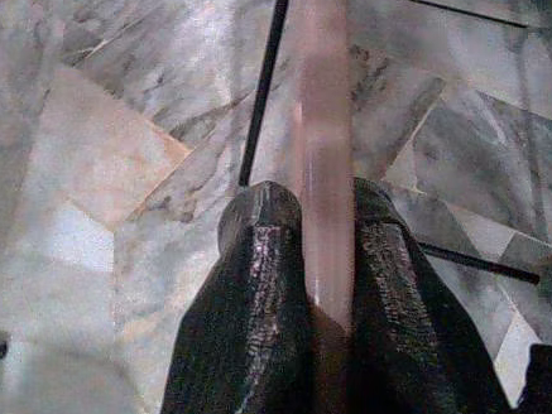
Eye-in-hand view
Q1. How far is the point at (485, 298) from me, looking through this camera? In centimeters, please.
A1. Somewhere near 85.9 centimeters.

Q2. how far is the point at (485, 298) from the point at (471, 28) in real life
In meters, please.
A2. My estimate is 0.632 meters.

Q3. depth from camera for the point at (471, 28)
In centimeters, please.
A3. 114.6 centimeters, roughly.

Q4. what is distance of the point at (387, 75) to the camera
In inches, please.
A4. Close to 41.3 inches.

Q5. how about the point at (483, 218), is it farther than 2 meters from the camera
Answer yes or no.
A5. no

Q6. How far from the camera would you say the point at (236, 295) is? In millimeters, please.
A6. I'd say 62 millimeters.

